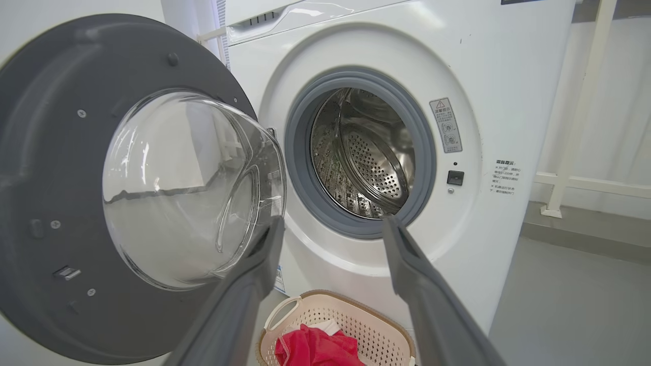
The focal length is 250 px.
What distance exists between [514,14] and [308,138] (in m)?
0.414

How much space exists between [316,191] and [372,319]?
30.7 centimetres

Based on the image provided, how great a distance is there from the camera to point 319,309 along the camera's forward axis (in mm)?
596

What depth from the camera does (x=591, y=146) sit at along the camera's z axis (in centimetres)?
85.2

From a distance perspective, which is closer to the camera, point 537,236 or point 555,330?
point 555,330

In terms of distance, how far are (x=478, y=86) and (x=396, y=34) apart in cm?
13.4

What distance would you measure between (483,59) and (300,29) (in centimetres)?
28.6

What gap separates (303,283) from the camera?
666 millimetres

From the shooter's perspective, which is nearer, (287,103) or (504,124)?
(504,124)

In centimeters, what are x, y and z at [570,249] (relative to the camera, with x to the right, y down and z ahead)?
(88.7, 24.6, 85.2)

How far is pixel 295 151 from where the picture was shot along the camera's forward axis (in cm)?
55.8

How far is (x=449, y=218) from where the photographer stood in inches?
15.70

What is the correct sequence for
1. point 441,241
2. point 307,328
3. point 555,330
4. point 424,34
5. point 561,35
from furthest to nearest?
point 555,330, point 307,328, point 441,241, point 424,34, point 561,35

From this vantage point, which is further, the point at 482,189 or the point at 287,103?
the point at 287,103

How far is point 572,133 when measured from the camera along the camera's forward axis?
2.678 feet

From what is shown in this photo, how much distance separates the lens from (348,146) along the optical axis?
811 millimetres

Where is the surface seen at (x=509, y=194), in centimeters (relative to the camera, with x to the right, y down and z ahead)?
(24.8, 1.9, 32.5)

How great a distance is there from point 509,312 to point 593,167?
67.3cm

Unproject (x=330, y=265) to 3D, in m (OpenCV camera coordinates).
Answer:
(0.018, 0.196, 0.576)

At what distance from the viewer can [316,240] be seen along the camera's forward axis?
0.604 m

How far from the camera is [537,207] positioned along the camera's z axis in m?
0.982

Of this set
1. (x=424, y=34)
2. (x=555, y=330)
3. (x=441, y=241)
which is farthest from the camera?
(x=555, y=330)

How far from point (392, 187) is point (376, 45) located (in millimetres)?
514
